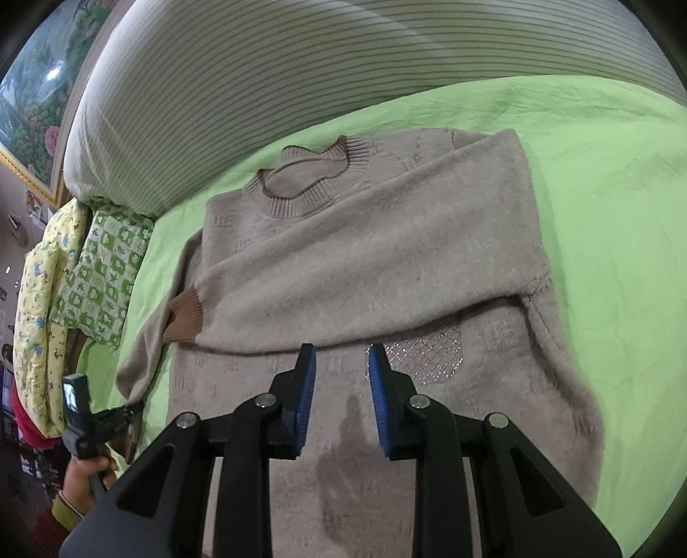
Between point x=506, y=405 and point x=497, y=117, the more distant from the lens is point x=497, y=117.
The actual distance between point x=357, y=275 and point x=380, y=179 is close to 101 mm.
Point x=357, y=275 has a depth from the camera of 212 mm.
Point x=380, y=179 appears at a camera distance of 238 mm.
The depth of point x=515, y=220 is 163 mm.
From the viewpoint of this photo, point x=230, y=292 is 272 mm away.
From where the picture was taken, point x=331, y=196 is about 253 mm away.
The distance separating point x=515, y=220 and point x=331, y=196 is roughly 171 mm.
